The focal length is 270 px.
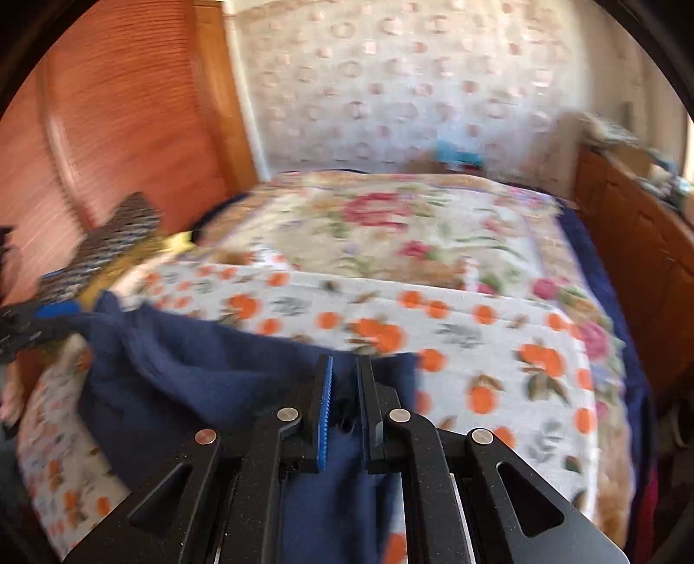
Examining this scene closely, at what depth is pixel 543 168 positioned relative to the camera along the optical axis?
1278 millimetres

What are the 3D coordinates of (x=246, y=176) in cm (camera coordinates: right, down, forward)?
(-81.9, -97.4, 194.2)

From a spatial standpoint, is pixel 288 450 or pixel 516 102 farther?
pixel 516 102

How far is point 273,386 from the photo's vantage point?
0.138 m

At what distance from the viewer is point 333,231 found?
834 mm

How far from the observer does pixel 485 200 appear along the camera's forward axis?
2.897 ft

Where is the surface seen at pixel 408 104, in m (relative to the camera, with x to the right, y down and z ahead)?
(0.406, -1.241, 1.389)

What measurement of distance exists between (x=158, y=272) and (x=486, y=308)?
39.6cm

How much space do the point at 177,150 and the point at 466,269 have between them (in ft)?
3.653

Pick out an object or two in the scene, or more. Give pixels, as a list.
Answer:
- wooden headboard (130, 122)

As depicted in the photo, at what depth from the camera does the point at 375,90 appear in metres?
1.374

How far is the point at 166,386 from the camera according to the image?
136 mm

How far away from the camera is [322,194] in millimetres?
1078

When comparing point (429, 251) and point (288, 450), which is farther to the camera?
point (429, 251)

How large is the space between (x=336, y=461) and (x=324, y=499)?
0.022m

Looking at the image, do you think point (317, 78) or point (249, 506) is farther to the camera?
point (317, 78)

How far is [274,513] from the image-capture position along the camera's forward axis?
0.140ft

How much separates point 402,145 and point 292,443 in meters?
1.917
